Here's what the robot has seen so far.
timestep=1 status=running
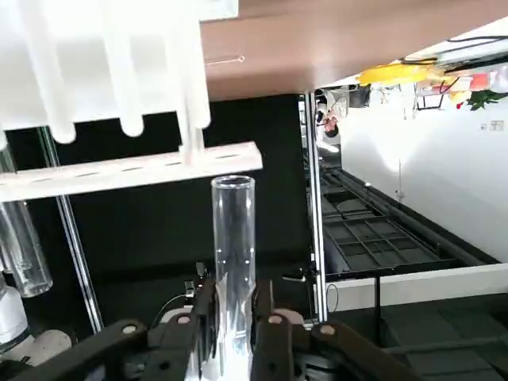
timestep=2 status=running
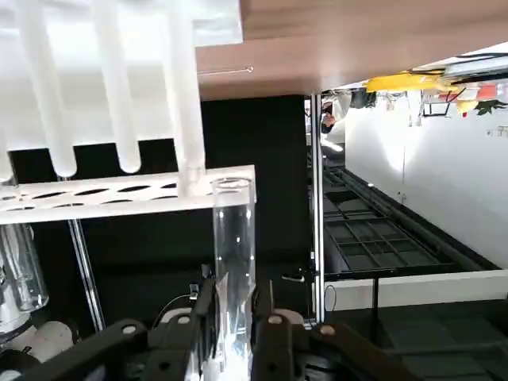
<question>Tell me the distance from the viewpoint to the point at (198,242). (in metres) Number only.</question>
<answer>1.510</answer>
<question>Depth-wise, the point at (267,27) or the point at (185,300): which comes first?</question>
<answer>point at (267,27)</answer>
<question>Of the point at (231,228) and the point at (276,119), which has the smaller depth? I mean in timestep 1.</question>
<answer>point at (231,228)</answer>
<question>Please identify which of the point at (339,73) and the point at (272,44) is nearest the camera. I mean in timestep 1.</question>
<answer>point at (272,44)</answer>
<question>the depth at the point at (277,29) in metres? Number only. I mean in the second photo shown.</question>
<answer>0.209</answer>
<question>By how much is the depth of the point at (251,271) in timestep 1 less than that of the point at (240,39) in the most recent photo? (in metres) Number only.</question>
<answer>0.047</answer>
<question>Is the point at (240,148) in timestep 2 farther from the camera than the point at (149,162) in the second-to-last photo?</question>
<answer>yes</answer>
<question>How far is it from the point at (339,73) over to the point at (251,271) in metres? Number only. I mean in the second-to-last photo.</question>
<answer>0.681</answer>
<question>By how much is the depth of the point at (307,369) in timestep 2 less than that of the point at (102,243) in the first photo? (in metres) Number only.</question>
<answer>1.372</answer>
